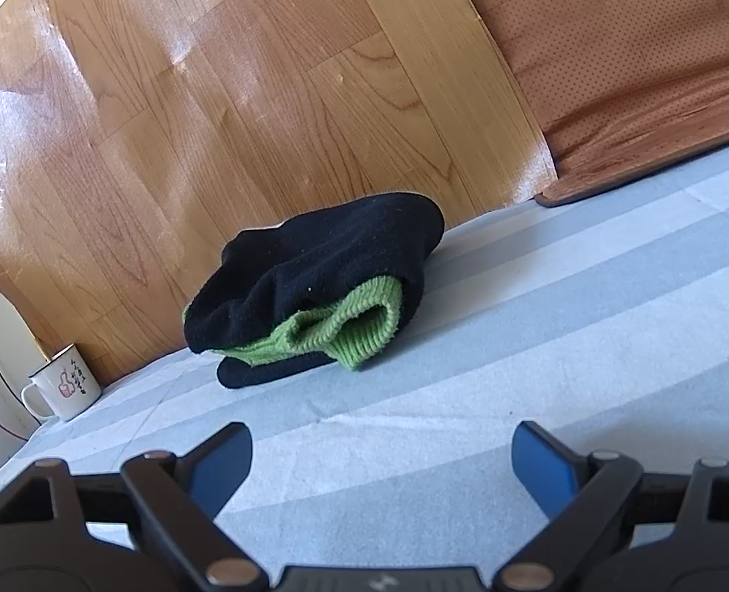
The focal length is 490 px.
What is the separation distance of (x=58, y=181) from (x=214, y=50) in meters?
0.26

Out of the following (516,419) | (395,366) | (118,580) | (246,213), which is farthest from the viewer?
(246,213)

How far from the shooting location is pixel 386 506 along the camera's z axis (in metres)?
0.17

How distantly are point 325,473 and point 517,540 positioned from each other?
0.10 metres

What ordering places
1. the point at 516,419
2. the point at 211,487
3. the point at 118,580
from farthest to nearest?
the point at 516,419 > the point at 211,487 > the point at 118,580

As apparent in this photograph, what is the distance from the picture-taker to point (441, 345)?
0.27 metres

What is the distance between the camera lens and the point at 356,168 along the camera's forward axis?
49.9cm

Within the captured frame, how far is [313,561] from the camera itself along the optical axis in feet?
0.54

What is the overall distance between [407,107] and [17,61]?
50.9 centimetres

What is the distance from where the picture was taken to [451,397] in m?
0.22

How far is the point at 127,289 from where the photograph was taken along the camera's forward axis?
58.1 cm

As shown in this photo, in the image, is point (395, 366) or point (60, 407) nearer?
point (395, 366)

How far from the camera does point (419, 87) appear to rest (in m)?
0.45

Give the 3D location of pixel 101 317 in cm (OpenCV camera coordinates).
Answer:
(-35.5, 2.6, 60.4)

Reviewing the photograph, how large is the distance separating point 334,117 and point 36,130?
15.38 inches

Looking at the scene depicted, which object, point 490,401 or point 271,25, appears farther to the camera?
point 271,25

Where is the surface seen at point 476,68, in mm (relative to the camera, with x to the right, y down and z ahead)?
(106, -218, 433)

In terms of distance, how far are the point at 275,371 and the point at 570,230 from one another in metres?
0.23

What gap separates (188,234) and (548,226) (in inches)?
15.45

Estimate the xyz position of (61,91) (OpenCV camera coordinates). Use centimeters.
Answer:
(-37.0, -25.2, 49.0)

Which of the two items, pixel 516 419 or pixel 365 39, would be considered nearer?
pixel 516 419

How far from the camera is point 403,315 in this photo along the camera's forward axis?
29.0 centimetres

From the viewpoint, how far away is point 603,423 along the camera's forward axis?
6.05 inches
